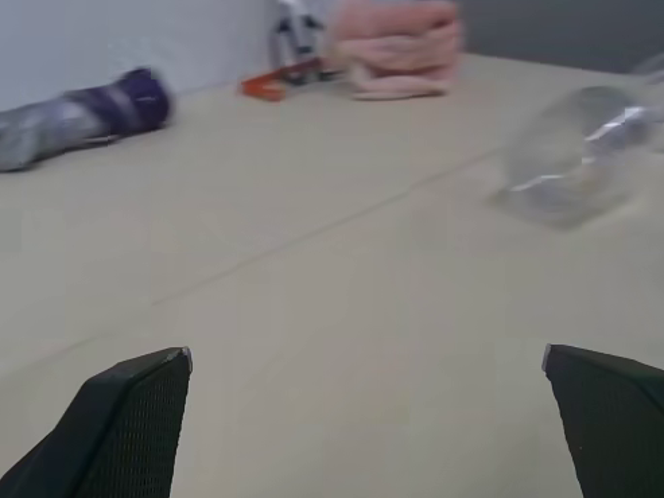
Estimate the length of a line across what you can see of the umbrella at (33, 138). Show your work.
Real size ≈ 4.7 cm
Edges: (23, 105), (40, 160)
Apparent size = √((40 − 23)² + (160 − 105)²) = 58 px
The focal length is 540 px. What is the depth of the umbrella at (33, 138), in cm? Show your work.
Depth = focal length × real size ÷ apparent size = 540 × 4.7 ÷ 58 = 43.8 cm
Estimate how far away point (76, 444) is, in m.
0.06
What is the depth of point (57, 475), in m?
0.06
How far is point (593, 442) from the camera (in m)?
0.09
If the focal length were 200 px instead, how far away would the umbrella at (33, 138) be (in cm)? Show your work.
Depth = focal length × real size ÷ apparent size = 200 × 4.7 ÷ 58 = 16.2 cm
